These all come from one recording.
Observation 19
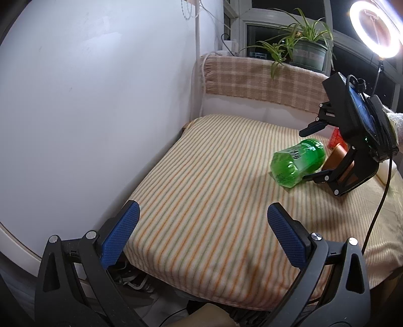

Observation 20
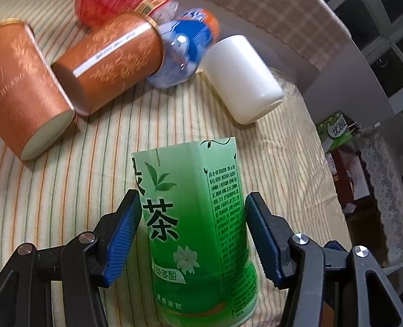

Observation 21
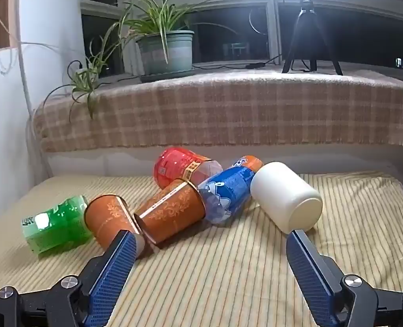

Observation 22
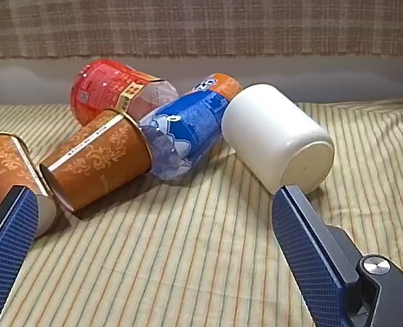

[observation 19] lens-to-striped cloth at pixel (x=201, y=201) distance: 8.6 in
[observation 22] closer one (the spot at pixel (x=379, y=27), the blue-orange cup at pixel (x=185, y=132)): the blue-orange cup at pixel (x=185, y=132)
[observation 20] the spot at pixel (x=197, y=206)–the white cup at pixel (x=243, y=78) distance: 7.1 in
